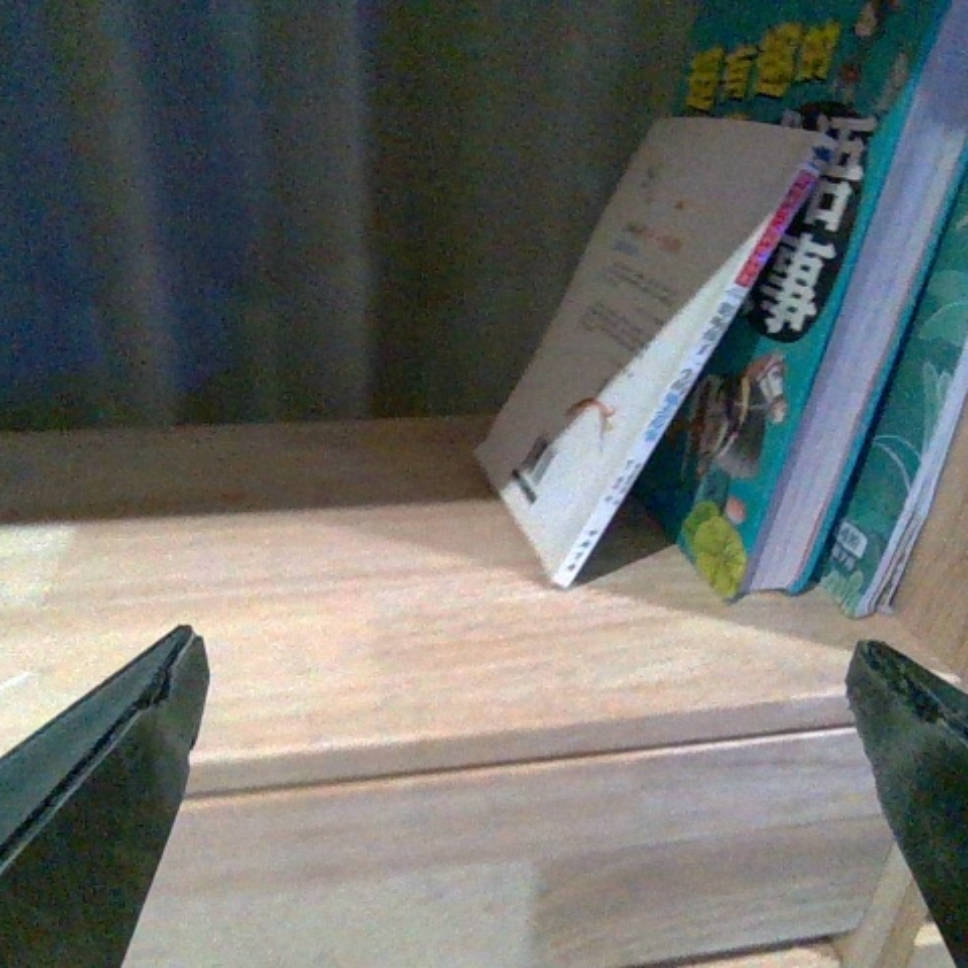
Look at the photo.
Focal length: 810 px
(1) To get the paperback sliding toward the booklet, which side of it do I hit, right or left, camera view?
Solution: left
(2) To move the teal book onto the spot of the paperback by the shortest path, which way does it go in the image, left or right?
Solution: left
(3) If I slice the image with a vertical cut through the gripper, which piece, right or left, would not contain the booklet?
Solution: left
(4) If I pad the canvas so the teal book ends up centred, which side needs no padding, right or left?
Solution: left
